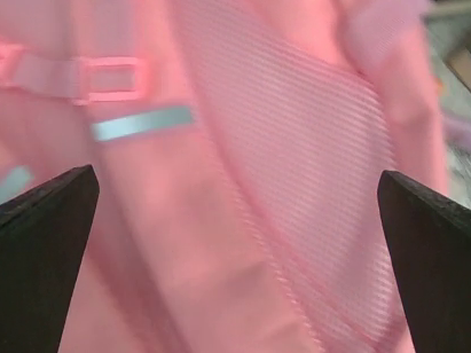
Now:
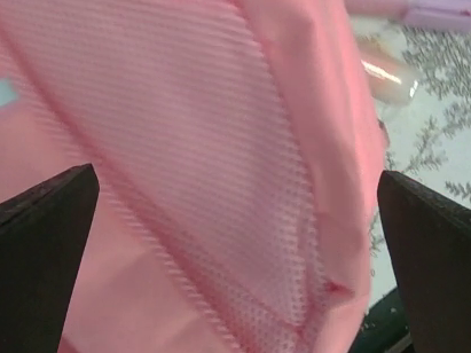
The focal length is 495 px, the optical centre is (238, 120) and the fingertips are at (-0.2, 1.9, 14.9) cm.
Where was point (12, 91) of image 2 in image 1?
[187, 116]
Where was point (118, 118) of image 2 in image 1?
[263, 154]
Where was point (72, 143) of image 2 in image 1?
[221, 167]
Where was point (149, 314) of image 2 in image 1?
[254, 311]
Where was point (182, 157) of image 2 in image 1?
[305, 193]
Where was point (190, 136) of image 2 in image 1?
[315, 179]
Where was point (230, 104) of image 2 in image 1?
[353, 160]
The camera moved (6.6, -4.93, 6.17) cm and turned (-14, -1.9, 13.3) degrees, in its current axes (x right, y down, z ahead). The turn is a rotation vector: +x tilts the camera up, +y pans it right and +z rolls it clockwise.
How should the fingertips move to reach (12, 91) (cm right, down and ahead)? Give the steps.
In image 1: (187, 116)
Lens distortion: small
Corrected for the turn = (187, 116) rotated by (14, 1.9, -13.3) degrees = (188, 4)
Shift in x = 188 - 12 = 176 px
Pixels from centre = 188 - 238 = -50 px
Depth = (focal length * move right - pixels from centre * move ahead) / shift = (495 * 6.6 - (-50) * 6.17) / 176 = (3267 - (-308.5)) / 176 = 3575.5 / 176 = 20.3 cm
Right of the camera = (x - centre x) * depth / focal length = (12 - 238) * 20.3 / 495 = -9.3 cm
Down from the camera = (y - centre y) * depth / focal length = (91 - 120) * 20.3 / 495 = -1.2 cm
Offset = (right, down, depth) - fingertips = (-9.3, -1.2, 20.3) - (-0.2, 1.9, 14.9) = (-9.1, -3.1, 5.4) cm
Between the fingers? no
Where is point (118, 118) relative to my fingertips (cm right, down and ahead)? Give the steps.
In image 1: (263, 154)
Lens distortion: small
Corrected for the turn = (263, 154) rotated by (14, 1.9, -13.3) degrees = (273, 24)
Shift in x = 273 - 118 = 155 px
Pixels from centre = 273 - 238 = 35 px
Depth = (focal length * move right - pixels from centre * move ahead) / shift = (495 * 6.6 - 35 * 6.17) / 155 = (3267 - 215.95) / 155 = 3051.05 / 155 = 19.7 cm
Right of the camera = (x - centre x) * depth / focal length = (118 - 238) * 19.7 / 495 = -4.8 cm
Down from the camera = (y - centre y) * depth / focal length = (118 - 120) * 19.7 / 495 = -0.1 cm
Offset = (right, down, depth) - fingertips = (-4.8, -0.1, 19.7) - (-0.2, 1.9, 14.9) = (-4.6, -2.0, 4.8) cm
Between the fingers? no
